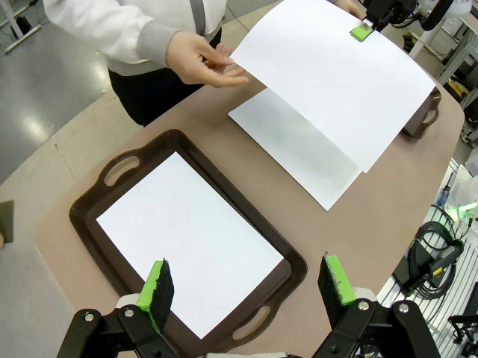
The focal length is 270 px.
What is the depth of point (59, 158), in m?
1.455
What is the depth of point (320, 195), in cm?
53.2
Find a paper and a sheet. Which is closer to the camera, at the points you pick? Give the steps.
Paper: pixel (172, 216), depth ≈ 48.9 cm
Sheet: pixel (297, 145), depth ≈ 56.9 cm
Compare the depths: 48.9 < 56.9
Answer: paper
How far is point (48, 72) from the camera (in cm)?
171.1
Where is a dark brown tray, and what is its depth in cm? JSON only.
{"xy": [289, 272], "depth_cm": 46.5}
